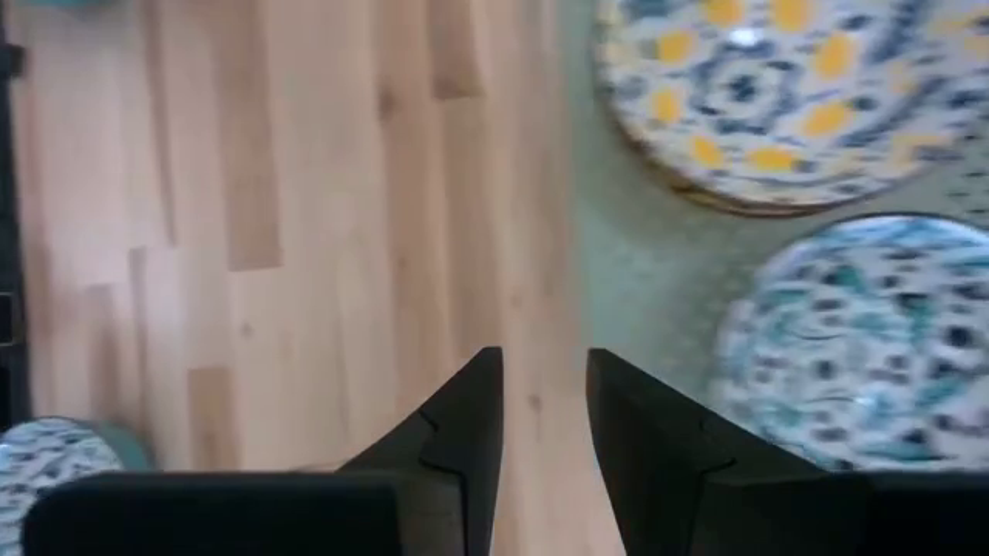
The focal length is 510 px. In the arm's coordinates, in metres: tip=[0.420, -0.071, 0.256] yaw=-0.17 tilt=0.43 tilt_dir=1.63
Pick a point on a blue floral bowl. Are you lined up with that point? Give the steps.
Blue floral bowl: pixel (853, 379)
Where the gripper would land: (550, 329)
Gap right in the picture ≈ 0.191 m
Gap up in the picture ≈ -0.029 m
Picture right, in the arm's axes = (cos(yaw), sin(yaw)) = (cos(-0.17), sin(-0.17)) = (0.986, -0.169)
Picture up, in the arm's axes = (-sin(yaw), cos(yaw)) = (0.169, 0.986)
Move = gap right × picture right + gap up × picture up = 0.191 × (0.986, -0.169) + (-0.029) × (0.169, 0.986) = (0.183, -0.061) m
New position = tip + move = (0.420, -0.071) + (0.183, -0.061) = (0.603, -0.132) m
Length of the move = √(0.183² + (-0.061)²) = 0.193 m
Lined up (within 0.02 m)? 0.193 ≥ 0.02, so no
